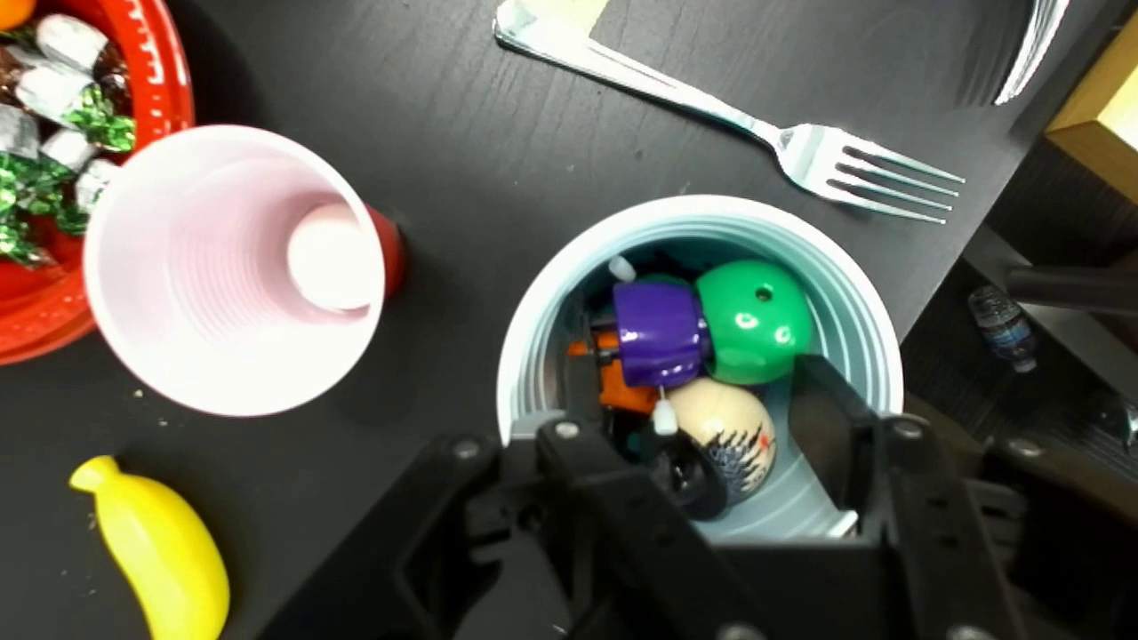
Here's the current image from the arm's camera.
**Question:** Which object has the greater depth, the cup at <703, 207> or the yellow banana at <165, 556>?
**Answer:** yellow banana

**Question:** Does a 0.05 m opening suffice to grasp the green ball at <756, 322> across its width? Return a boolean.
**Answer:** True

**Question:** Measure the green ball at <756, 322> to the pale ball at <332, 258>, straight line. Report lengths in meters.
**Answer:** 0.17

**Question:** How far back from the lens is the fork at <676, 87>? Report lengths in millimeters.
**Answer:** 262

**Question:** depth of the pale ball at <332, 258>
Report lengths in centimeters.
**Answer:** 26

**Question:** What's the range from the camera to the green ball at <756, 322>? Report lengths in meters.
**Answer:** 0.16

